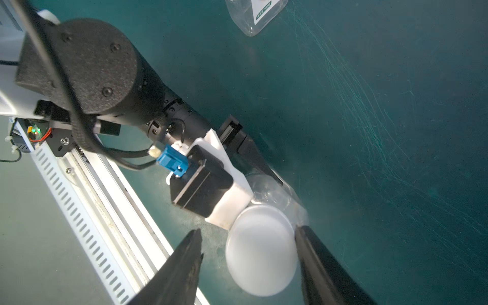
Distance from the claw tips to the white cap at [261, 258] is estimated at 1.3 cm.
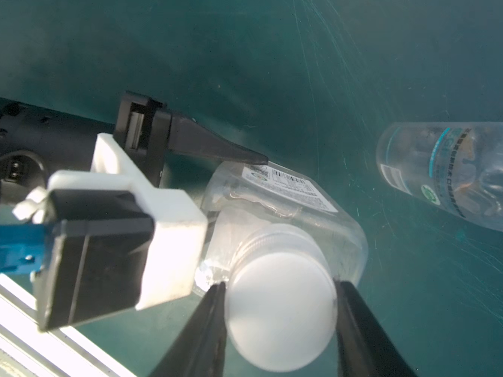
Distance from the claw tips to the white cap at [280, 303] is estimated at 1.1 cm.
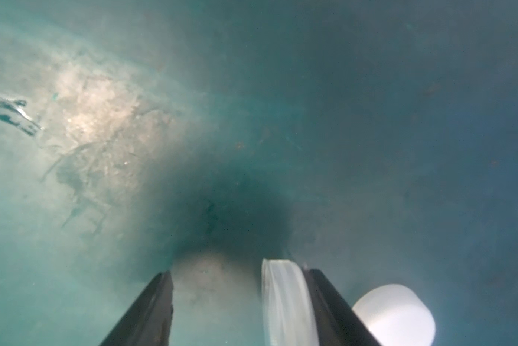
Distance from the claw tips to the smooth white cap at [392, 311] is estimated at 7.6 cm.
